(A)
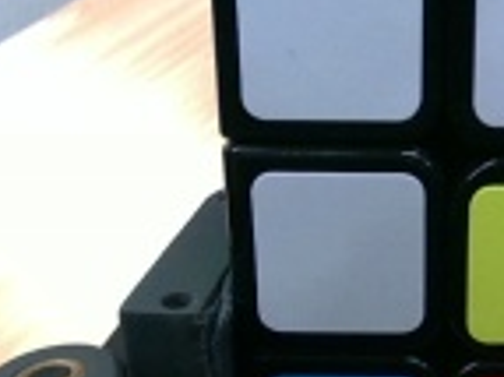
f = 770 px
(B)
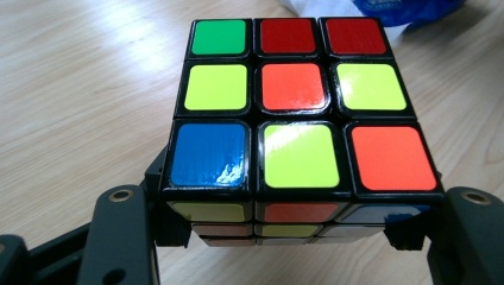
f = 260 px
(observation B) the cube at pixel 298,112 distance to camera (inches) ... 2.7
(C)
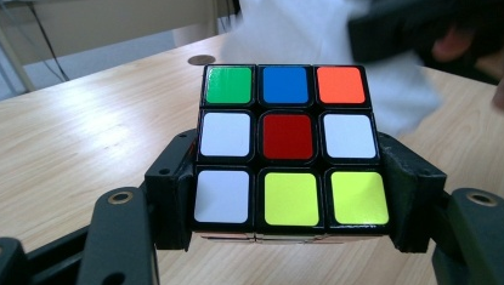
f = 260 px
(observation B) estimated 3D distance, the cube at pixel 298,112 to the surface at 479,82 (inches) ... 8.2
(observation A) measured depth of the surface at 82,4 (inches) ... 19.2
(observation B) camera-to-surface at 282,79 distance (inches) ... 3.0
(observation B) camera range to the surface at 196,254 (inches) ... 5.4
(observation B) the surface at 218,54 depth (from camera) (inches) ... 3.2
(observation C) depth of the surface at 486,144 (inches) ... 11.4
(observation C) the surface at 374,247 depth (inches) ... 7.7
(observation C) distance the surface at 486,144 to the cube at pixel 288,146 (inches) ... 12.7
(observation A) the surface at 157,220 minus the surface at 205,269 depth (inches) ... 8.5
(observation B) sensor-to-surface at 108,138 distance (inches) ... 7.1
